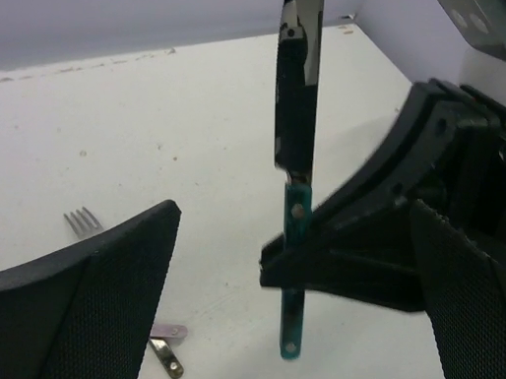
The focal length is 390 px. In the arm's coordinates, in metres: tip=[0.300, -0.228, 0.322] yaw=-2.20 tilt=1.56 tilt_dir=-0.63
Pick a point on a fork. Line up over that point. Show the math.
Fork: at (83, 221)
Where the gripper would land: (261, 277)
Offset right in the image: about -0.151 m
Offset up in the image: about 0.148 m
Image right, in the arm's axes = (cos(yaw), sin(yaw)) = (cos(-2.20), sin(-2.20)) = (-0.589, -0.808)
Image up, in the arm's axes = (-sin(yaw), cos(yaw)) = (0.808, -0.589)
Move = offset right * image right + offset up * image up = -0.151 * (-0.589, -0.808) + 0.148 * (0.808, -0.589) = (0.209, 0.035) m
Target = tip + move = (0.300, -0.228) + (0.209, 0.035) = (0.509, -0.193) m
Length of the move = sqrt(0.209^2 + 0.035^2) = 0.212 m
Lined up before the move (within 0.02 m)? 0.212 >= 0.02, so no
